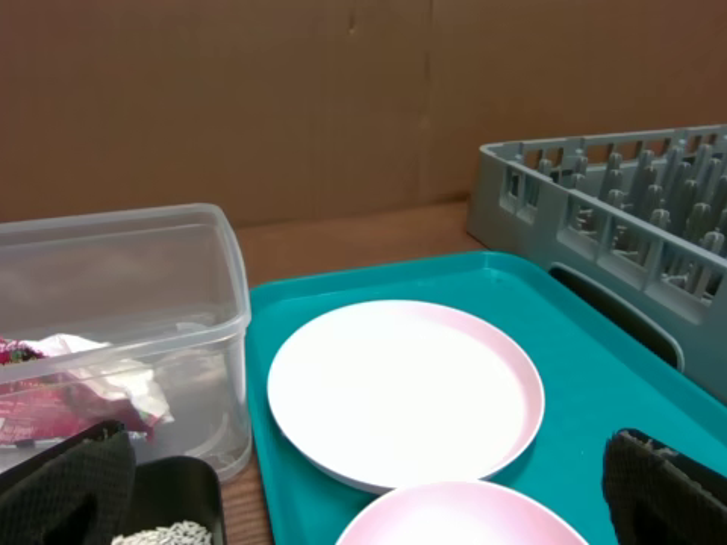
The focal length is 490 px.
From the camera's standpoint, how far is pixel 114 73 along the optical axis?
49.4 centimetres

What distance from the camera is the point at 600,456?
12.09 inches

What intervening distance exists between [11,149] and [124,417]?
393 mm

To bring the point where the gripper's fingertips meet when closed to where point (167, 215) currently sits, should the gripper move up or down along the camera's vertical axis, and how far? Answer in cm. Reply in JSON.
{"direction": "up", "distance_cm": 7.8}

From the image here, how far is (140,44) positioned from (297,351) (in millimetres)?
356

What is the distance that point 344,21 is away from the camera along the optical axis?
1.775ft

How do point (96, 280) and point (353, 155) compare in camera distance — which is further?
point (353, 155)

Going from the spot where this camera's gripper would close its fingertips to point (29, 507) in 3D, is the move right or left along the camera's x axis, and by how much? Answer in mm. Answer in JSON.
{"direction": "left", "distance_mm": 47}

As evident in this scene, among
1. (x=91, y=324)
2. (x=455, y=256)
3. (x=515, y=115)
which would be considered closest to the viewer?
(x=91, y=324)

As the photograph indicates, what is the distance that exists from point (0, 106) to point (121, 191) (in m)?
0.130

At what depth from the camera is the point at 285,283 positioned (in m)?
0.461

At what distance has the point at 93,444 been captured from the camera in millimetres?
83

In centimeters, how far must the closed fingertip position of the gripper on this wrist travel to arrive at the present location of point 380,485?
19.1

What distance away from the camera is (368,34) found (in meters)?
0.555

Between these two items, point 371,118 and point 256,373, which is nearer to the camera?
point 256,373

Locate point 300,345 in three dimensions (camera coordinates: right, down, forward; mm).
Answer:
(-47, 56, 374)

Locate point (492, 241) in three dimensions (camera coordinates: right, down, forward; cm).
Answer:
(14.9, -3.6, 56.5)

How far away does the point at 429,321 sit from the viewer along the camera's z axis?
0.413 m

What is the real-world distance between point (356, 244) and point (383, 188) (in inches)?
4.55

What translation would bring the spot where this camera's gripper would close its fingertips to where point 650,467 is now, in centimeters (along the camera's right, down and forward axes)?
(4.7, -0.2, -1.5)

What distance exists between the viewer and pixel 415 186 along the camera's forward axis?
665mm

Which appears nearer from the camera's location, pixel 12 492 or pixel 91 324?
pixel 12 492

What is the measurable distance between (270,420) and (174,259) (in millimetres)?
155

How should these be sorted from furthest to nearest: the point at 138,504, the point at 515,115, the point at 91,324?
the point at 515,115 > the point at 91,324 > the point at 138,504

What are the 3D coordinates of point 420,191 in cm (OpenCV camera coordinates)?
(7.8, -11.0, 67.1)

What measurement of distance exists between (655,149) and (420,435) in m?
0.587

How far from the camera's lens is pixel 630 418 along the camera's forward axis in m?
0.336
